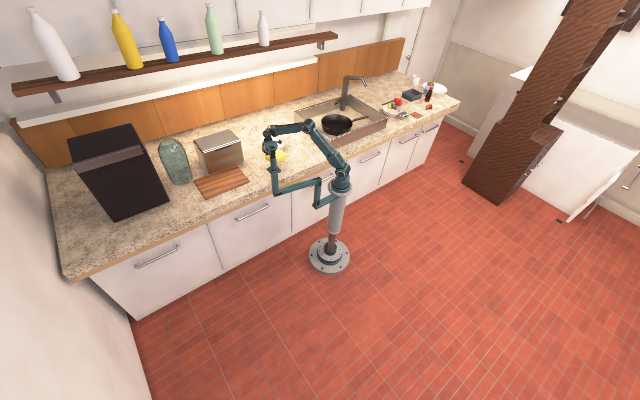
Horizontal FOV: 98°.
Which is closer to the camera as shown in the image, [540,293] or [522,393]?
[522,393]

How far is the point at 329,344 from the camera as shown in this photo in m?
2.089

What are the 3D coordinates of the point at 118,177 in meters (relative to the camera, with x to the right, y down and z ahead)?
(-1.068, -0.119, 1.477)

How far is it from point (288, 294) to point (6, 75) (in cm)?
229.2

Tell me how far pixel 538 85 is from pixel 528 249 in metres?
1.567

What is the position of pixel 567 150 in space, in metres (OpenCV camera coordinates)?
(2.640, -0.528, 2.972)

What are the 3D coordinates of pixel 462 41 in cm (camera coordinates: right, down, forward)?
(198.8, -221.1, 388.7)

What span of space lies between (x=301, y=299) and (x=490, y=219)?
7.414 ft

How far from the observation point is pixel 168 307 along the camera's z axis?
2.200 metres

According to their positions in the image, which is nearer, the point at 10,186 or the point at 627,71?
the point at 10,186

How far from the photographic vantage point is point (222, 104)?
2330 millimetres

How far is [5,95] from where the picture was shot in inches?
65.74

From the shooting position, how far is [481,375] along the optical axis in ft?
6.600

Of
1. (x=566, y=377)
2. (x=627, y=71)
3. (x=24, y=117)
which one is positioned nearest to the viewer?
(x=24, y=117)

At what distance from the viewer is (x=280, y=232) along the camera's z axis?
258.9 centimetres

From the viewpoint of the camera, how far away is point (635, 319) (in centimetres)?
238.2

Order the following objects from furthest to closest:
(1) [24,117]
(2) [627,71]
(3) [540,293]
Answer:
1. (2) [627,71]
2. (3) [540,293]
3. (1) [24,117]

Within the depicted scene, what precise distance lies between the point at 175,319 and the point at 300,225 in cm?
128.1

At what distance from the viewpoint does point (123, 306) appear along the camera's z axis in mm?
1934

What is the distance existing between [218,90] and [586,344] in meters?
3.562

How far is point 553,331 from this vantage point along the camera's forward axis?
226.5 centimetres

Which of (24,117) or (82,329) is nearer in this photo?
(82,329)

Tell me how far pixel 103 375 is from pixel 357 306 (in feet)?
5.447
